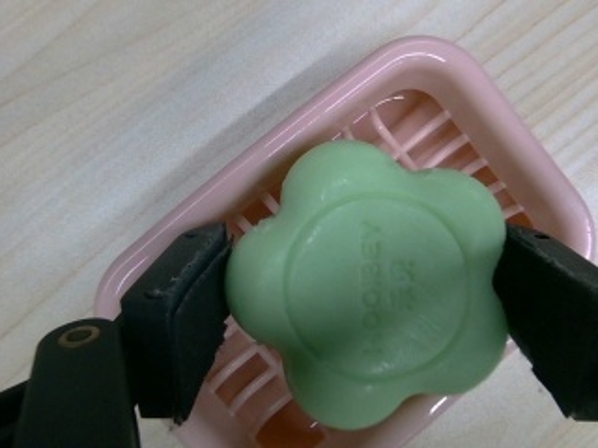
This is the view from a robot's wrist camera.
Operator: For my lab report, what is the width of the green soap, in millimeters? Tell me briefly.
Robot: The green soap: about 52mm.
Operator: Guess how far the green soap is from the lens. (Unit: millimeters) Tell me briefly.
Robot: Looks like 76mm.
